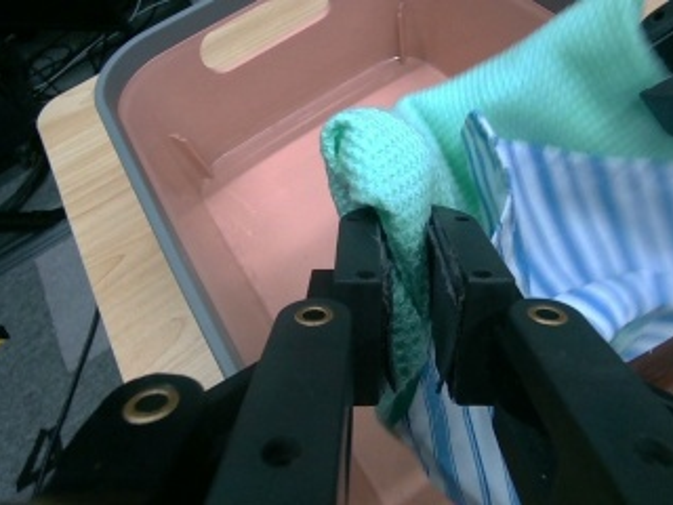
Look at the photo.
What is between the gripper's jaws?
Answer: A green textured cloth is held between the gripper's jaws.
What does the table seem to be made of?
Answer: It seems to be made of light-coloured wood or a wood-look laminate.
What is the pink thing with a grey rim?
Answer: A bin or storage tub
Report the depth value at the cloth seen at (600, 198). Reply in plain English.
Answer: Around 13.2 cm.
